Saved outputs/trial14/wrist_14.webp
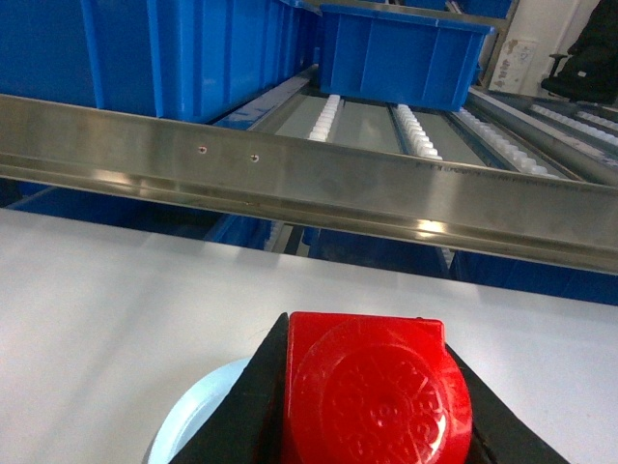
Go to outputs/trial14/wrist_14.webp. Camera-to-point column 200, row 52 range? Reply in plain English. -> Roughly 399 millimetres.
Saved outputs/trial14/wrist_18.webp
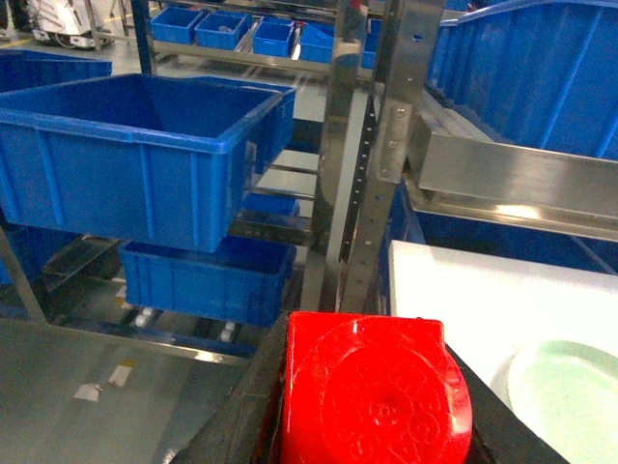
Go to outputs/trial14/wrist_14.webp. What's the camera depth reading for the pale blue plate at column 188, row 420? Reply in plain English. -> The camera is 329 millimetres from the pale blue plate at column 188, row 420.
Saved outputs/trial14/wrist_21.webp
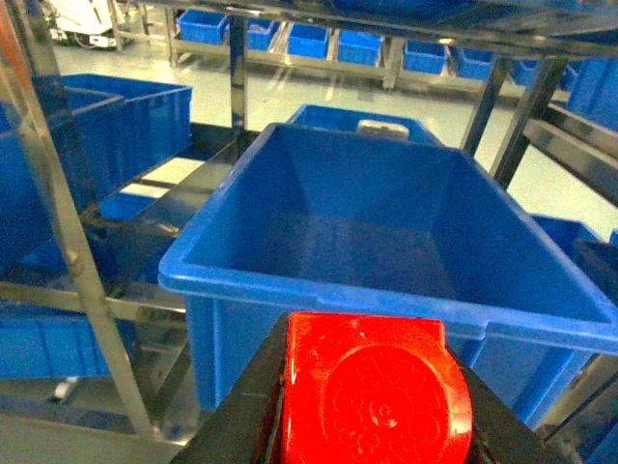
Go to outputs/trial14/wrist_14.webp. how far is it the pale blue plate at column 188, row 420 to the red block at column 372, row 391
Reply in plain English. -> Approximately 320 millimetres.
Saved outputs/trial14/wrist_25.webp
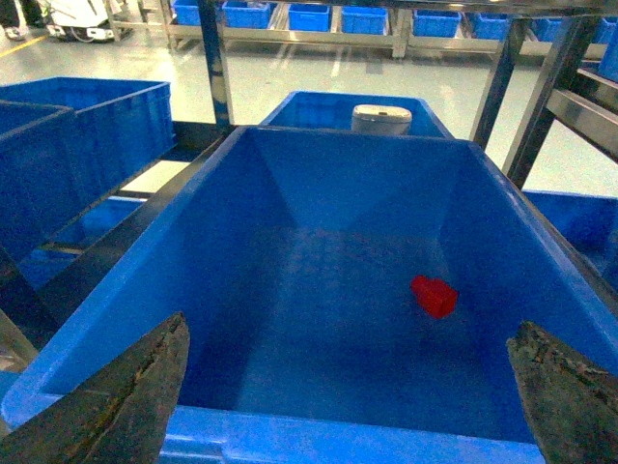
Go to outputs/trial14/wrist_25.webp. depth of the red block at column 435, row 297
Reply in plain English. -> It's 485 millimetres away.
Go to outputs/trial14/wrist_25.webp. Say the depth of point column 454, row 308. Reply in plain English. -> The camera is 504 millimetres from point column 454, row 308.
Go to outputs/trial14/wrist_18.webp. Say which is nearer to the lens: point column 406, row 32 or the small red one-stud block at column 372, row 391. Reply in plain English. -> Closer: the small red one-stud block at column 372, row 391
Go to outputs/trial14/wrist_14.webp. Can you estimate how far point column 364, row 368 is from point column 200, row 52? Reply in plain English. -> Best guess: 419 millimetres.
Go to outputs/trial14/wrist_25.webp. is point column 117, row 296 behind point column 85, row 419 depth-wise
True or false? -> true
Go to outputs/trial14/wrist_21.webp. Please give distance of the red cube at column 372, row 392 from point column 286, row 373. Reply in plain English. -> Best guess: 16 millimetres.
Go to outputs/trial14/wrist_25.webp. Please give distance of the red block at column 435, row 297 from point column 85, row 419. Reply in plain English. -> About 464 millimetres apart.
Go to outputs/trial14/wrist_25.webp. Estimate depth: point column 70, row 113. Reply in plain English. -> 616 millimetres from the camera.
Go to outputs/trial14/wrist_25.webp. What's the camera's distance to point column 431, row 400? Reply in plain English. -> 396 millimetres, roughly.
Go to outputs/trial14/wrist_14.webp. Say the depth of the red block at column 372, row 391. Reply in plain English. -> Looks like 63 millimetres.
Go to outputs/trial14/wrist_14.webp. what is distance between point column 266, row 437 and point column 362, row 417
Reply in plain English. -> It comes to 18 millimetres.
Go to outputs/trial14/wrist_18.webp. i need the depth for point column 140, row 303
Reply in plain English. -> Close to 1046 millimetres.
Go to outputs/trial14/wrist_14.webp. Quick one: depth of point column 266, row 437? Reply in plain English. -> Approximately 65 millimetres.
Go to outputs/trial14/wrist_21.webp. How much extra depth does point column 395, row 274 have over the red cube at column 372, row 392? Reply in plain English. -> Point column 395, row 274 is farther by 566 millimetres.
